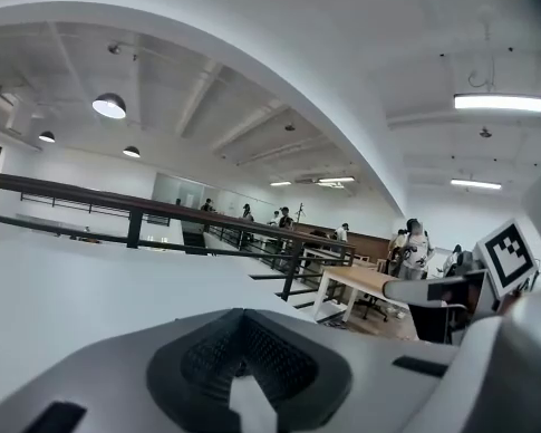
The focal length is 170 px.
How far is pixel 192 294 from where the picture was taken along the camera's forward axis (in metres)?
0.430

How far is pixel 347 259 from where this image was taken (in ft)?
7.812

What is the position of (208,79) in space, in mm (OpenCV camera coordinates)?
(-1134, -2783, 2752)

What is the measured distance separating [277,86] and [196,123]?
4324 millimetres

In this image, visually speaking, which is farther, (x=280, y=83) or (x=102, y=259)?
(x=280, y=83)

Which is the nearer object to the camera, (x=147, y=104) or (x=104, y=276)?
(x=104, y=276)

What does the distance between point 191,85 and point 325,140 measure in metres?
3.429

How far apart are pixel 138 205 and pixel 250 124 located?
416.7 cm

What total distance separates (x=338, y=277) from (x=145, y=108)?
569.5 centimetres

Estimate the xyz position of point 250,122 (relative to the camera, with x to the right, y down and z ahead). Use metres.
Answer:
(-0.459, -2.457, 4.095)

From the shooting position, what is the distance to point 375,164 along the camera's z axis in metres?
2.481

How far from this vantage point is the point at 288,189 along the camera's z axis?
248.92 inches

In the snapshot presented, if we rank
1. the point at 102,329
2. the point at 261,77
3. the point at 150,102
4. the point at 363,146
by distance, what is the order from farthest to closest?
the point at 150,102 → the point at 363,146 → the point at 261,77 → the point at 102,329

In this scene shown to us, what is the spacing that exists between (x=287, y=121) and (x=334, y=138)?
2.461m

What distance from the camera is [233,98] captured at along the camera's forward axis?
339.3cm

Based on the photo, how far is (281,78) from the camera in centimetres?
118.4

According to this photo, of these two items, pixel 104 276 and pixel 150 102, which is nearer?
pixel 104 276

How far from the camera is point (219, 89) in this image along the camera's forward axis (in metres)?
3.127

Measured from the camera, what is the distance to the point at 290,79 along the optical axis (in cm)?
123.7

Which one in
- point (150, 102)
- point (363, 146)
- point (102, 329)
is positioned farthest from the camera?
point (150, 102)

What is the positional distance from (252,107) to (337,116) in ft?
8.888

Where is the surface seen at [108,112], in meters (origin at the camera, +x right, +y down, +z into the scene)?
(-2.225, -1.594, 1.558)

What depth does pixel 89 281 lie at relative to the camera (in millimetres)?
273
